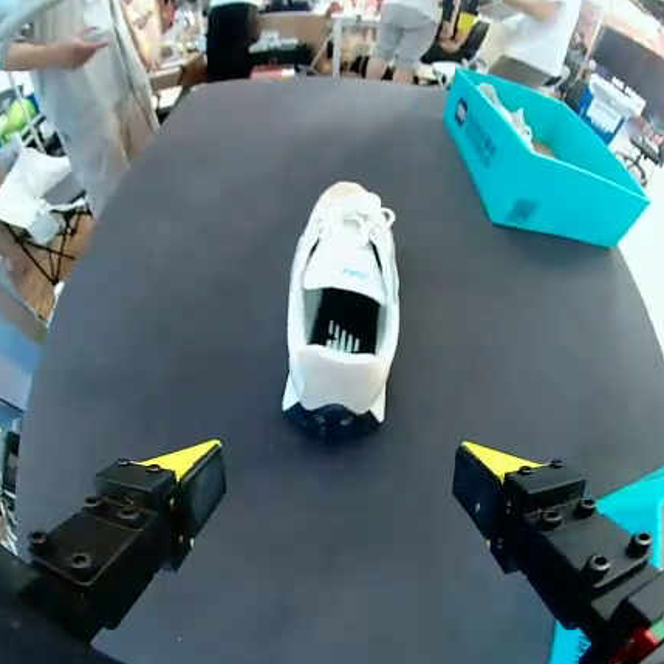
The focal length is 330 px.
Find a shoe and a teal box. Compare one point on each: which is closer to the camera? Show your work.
Shoe: at (344, 270), depth ≈ 25.8 cm
Teal box: at (578, 195), depth ≈ 36.6 cm
Depths: 25.8 < 36.6
Closer: shoe
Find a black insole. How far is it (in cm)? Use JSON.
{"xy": [344, 308], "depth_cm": 30.9}
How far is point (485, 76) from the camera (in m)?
0.493
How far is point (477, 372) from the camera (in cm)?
33.1
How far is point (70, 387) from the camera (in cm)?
28.7
